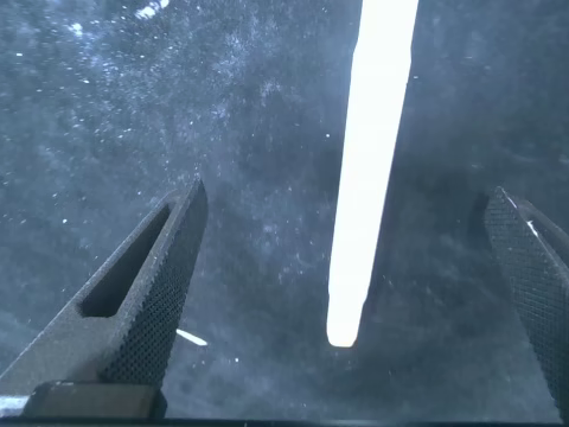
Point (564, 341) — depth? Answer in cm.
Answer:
about 8.0 cm
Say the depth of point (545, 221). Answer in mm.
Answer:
about 100 mm
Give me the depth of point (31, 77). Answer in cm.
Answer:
about 13.5 cm
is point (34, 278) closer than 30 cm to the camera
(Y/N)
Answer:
Y
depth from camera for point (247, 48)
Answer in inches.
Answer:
about 4.7 in
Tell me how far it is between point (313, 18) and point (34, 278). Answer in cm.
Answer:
about 16.9 cm
